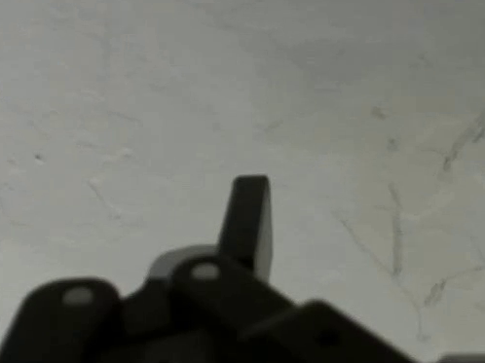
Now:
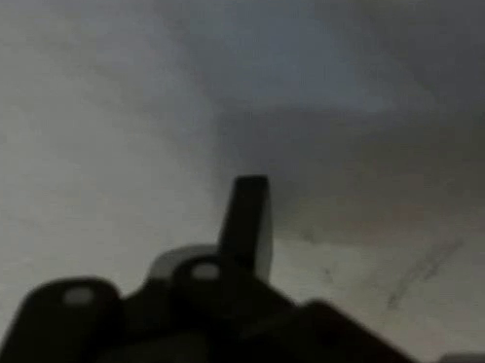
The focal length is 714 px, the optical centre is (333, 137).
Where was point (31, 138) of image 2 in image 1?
[132, 43]
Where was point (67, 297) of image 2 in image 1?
on the gripper
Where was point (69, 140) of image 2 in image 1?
[167, 42]
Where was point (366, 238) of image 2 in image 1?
[425, 111]
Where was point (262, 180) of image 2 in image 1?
on the gripper
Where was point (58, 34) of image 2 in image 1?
out of view
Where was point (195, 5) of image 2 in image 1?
out of view
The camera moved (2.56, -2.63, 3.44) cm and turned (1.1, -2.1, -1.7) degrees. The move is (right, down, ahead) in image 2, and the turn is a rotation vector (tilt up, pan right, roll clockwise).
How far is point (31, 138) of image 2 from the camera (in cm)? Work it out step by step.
Match in image 1: (132, 43)
Lens distortion: small
Corrected for the turn = (132, 43) rotated by (-1.1, 2.1, 1.7) degrees = (163, 52)
Disparity in x = 163 - 31 = 132 px
Pixels from centre = 163 - 333 = -170 px
Depth = (focal length · move right - pixels from centre · move ahead) / disparity = (714 · 2.56 - (-170) · 3.44) / 132 = (1827.84 - (-584.8)) / 132 = 2412.64 / 132 = 18.3 cm
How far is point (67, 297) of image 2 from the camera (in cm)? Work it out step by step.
Match in image 1: it moves with the camera, so can't triangulate
Depth ≈ 10.6 cm
